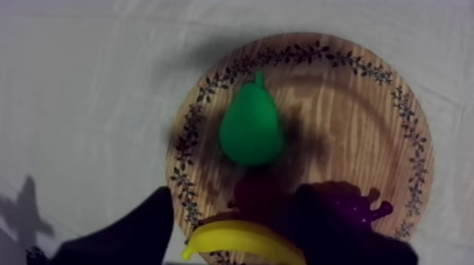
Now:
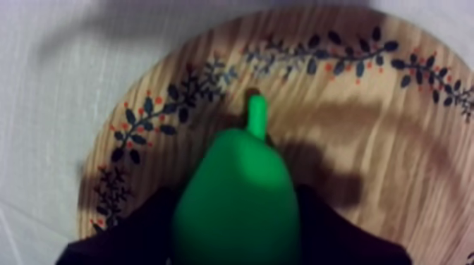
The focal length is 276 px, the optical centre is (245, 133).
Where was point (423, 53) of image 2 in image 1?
[344, 50]
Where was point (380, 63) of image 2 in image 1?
[320, 56]
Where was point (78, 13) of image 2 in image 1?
[181, 36]
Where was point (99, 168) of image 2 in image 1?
[189, 105]
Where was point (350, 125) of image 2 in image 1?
[307, 86]
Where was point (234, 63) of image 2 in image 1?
[253, 59]
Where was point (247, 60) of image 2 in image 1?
[259, 58]
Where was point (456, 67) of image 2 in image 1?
[367, 55]
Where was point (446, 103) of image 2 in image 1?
[362, 75]
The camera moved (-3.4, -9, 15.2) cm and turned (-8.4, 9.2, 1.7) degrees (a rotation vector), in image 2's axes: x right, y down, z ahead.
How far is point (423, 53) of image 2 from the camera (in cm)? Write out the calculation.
Match in image 1: (344, 50)
Lens distortion: too large to triangulate
Depth by eye ≈ 11.9 cm
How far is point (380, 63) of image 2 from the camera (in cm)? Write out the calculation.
Match in image 1: (320, 56)
Lens distortion: too large to triangulate
Depth by eye ≈ 12.2 cm
